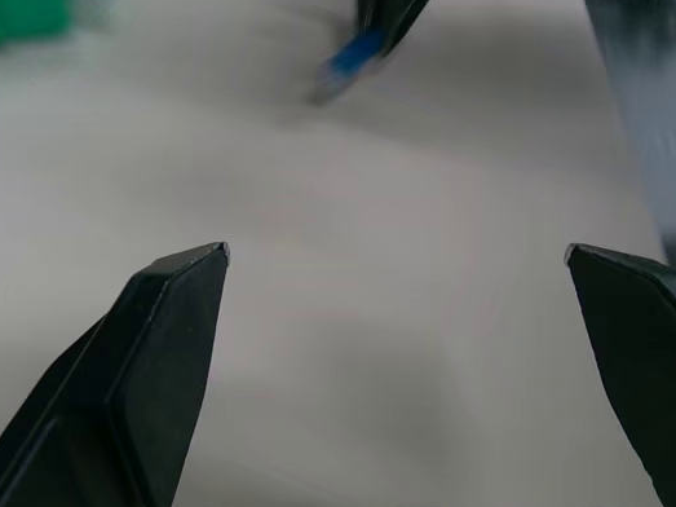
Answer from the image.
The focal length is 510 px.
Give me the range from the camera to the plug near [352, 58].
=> Roughly 23.1 centimetres.
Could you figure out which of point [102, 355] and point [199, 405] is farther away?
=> Point [199, 405].
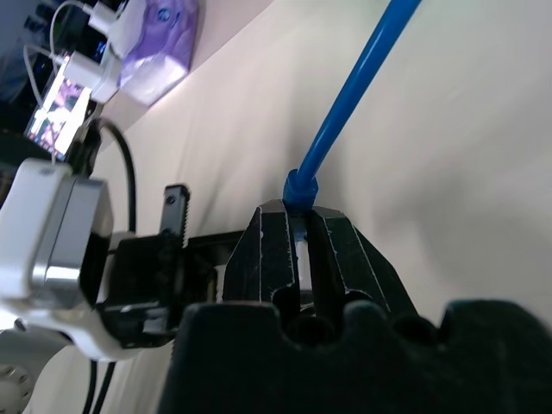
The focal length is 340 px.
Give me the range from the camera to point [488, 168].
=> Roughly 12.7 centimetres.
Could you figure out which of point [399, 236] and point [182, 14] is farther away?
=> Point [182, 14].
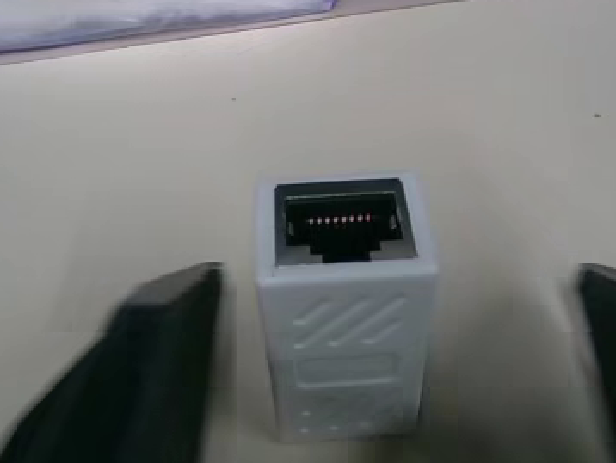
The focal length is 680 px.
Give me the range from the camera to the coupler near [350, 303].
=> Roughly 8.0 centimetres.
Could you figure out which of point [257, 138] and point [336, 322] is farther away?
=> Point [257, 138].
